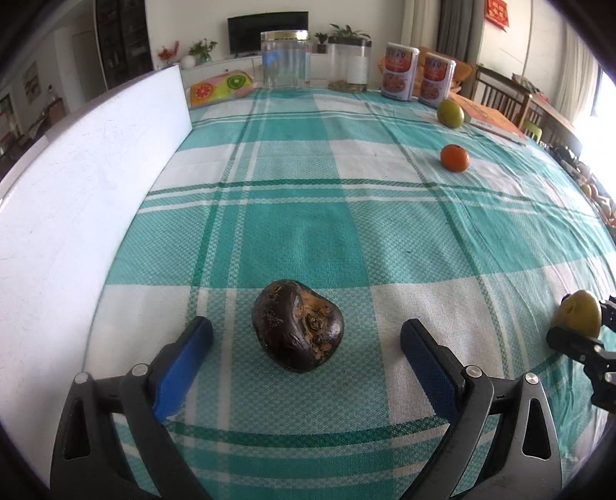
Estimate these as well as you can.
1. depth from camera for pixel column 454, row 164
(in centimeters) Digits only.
20.4
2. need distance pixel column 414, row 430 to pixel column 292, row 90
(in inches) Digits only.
19.3
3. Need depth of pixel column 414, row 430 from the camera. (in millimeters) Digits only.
81
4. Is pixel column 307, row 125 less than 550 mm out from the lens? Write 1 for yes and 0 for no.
1
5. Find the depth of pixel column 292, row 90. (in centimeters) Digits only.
36.7
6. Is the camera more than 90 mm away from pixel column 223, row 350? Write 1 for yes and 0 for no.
1
